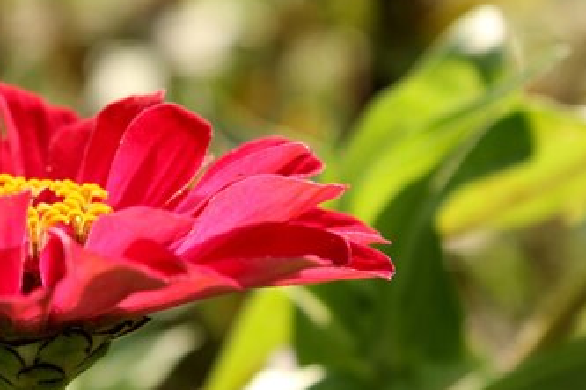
1. Could a parallel gripper set to 0.41 inches close around the blurred green leaf seen at (x=414, y=188)? True or false?
false
2. At what distance from the camera does the sunlit leaf seen at (x=426, y=111) appear, in inches? Just the number.
12.6
3. Determine the distance from the blurred green leaf seen at (x=414, y=188) to the sunlit leaf seen at (x=426, y=111). [inches] Just the number.
0.7
